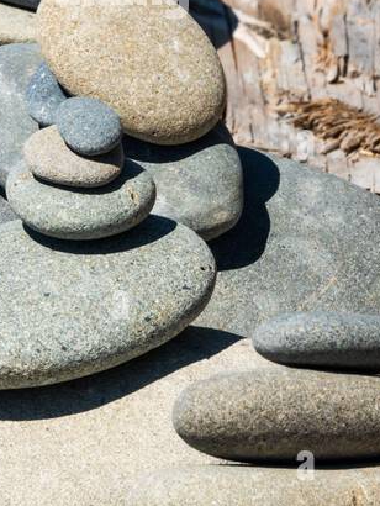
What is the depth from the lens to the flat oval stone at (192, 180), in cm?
216.8
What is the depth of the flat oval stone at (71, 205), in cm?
198.7
